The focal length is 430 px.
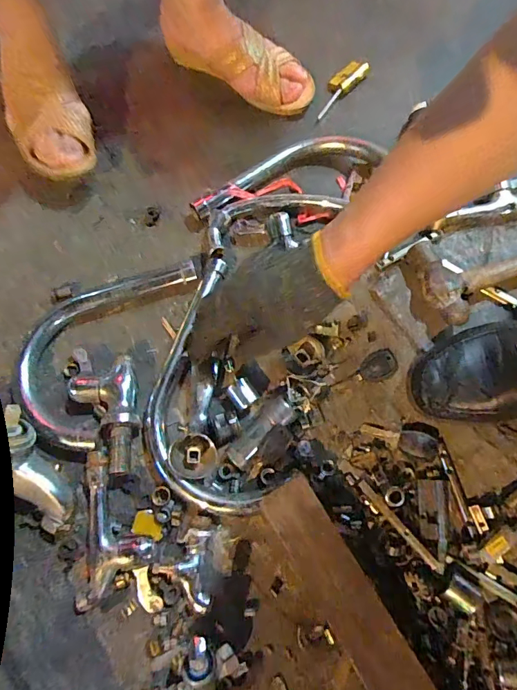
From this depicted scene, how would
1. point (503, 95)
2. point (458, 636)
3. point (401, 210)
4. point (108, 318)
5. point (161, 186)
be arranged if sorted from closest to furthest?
point (503, 95) → point (401, 210) → point (458, 636) → point (108, 318) → point (161, 186)

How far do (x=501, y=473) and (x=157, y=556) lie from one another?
13.54 inches

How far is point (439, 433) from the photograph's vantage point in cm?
44.4

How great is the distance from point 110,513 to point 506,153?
456mm

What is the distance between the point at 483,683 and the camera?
1.245ft

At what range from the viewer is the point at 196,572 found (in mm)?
406

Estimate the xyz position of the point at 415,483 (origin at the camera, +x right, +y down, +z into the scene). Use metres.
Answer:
(0.158, 0.140, 0.436)

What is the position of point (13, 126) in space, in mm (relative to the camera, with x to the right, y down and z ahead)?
(-291, -260, 512)

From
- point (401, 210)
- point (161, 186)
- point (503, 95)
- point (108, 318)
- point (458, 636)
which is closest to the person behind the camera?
point (503, 95)

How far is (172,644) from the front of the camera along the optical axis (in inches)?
15.61

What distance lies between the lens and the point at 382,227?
13.10 inches

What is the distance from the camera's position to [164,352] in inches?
19.93

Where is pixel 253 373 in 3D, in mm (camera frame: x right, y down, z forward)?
(-6, 31, 481)

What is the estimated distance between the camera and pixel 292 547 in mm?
394

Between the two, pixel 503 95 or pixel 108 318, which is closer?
pixel 503 95

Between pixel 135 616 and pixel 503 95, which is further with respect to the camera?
pixel 135 616

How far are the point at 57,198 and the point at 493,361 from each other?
21.68 inches

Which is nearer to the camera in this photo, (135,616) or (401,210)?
(401,210)

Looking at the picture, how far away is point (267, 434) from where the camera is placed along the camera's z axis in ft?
1.443

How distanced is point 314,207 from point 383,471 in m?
0.315

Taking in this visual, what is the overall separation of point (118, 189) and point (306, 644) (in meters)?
0.553

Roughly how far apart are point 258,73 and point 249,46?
3.4cm

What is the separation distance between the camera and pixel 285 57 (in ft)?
1.891
